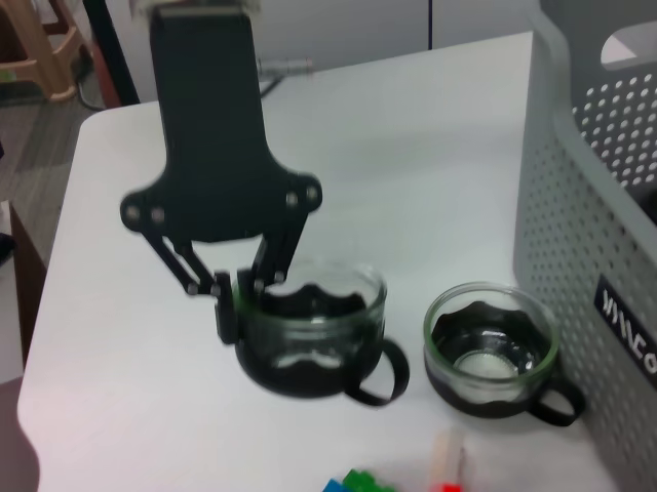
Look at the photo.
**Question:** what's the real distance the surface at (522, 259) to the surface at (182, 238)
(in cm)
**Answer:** 23.9cm

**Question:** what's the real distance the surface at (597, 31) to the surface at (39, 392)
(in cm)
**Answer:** 42.6cm

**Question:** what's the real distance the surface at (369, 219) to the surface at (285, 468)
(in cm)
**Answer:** 22.3cm

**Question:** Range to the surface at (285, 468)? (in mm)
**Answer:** 363mm

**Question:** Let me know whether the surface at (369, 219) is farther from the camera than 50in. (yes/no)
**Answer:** no

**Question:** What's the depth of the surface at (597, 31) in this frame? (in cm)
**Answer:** 37.4cm

